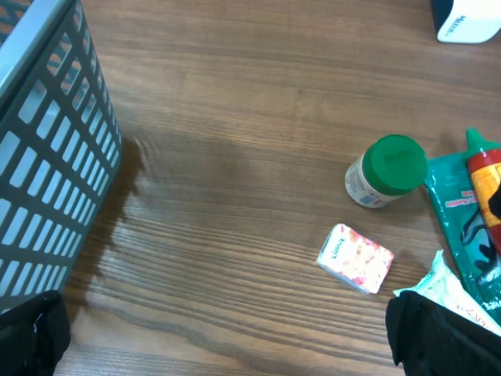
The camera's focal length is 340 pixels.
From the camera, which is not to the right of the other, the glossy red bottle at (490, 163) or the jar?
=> The jar
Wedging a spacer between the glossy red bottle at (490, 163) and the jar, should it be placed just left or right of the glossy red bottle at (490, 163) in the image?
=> Left
